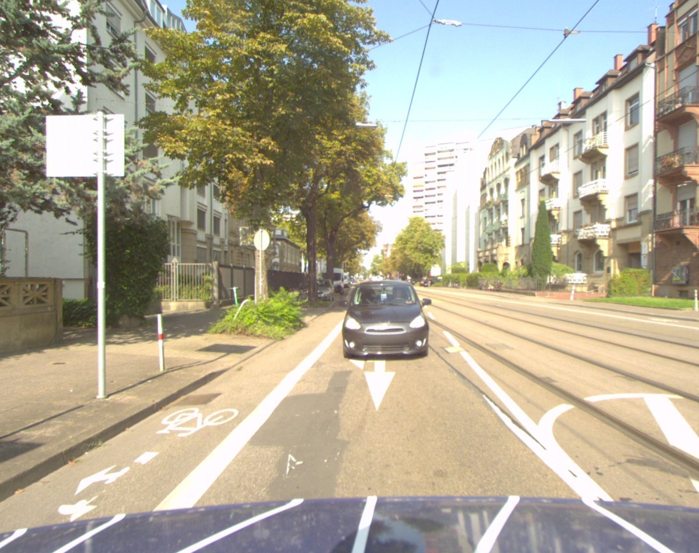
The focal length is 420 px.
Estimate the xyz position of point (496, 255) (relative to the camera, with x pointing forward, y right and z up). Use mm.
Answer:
(52465, 18860, 2659)

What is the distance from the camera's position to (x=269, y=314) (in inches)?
462

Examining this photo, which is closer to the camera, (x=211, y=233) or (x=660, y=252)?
(x=660, y=252)

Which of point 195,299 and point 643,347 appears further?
point 195,299

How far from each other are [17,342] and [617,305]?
24145 millimetres

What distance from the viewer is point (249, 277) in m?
25.5

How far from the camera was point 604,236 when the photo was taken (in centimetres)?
3215

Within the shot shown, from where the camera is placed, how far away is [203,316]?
16.5 meters

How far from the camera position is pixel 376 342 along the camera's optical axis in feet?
24.3

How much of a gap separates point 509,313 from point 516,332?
262 inches

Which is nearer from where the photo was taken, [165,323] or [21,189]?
[21,189]

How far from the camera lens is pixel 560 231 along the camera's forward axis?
38819 millimetres

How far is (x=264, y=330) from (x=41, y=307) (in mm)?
4850

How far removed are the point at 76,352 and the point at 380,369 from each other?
654cm

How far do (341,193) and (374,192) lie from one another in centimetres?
228

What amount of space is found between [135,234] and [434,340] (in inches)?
293

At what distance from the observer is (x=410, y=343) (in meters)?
7.37

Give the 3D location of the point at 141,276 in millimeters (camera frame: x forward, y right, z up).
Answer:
(11715, -5585, -8)

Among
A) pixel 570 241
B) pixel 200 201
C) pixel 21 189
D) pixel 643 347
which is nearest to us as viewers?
pixel 21 189

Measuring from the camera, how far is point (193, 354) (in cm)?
929

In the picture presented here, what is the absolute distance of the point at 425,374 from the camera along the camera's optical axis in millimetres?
7134

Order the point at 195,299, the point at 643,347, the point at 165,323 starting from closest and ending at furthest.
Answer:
the point at 643,347
the point at 165,323
the point at 195,299

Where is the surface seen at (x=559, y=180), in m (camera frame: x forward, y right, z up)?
(39.37, 20.24, 9.18)
